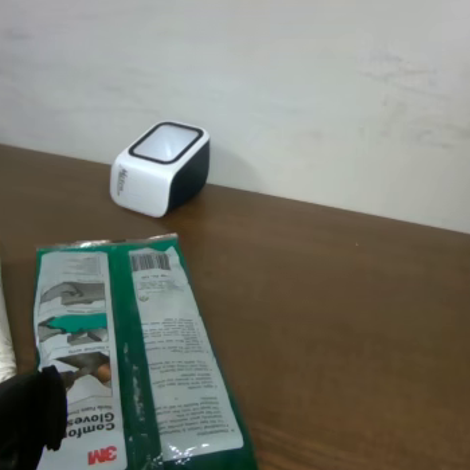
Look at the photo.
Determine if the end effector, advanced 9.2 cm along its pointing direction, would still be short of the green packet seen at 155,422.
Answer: Yes
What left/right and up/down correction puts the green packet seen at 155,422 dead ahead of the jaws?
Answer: Left by 7 cm, then down by 14 cm
